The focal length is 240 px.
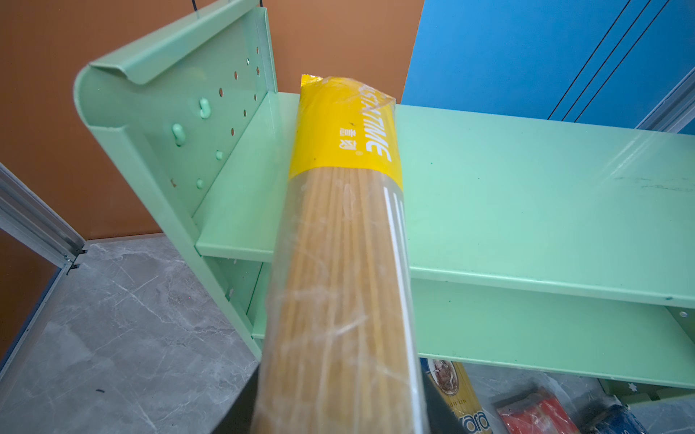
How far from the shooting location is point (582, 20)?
365 mm

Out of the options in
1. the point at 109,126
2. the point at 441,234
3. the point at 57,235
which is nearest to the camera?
the point at 109,126

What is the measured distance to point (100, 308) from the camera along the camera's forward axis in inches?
15.06

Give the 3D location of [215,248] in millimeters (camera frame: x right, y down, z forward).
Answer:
(-73, 20, 143)

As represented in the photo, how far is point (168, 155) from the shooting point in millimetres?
130

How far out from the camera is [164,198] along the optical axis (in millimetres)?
116

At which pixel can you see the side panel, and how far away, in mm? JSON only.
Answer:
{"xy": [210, 124], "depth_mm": 167}

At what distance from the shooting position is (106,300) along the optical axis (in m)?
0.39

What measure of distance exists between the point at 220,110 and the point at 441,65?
34.2 centimetres

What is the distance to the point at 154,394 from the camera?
31.9cm

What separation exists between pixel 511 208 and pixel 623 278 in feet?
0.22

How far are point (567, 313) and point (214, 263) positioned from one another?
38.5cm

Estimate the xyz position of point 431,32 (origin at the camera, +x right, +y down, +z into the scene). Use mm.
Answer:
(128, -234, 337)

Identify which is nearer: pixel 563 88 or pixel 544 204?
pixel 544 204

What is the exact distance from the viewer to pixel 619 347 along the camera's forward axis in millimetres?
267

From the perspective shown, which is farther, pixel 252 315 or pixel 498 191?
pixel 252 315

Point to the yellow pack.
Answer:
(344,225)

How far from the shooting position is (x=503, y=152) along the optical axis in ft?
0.73

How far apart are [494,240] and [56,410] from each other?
0.52 metres
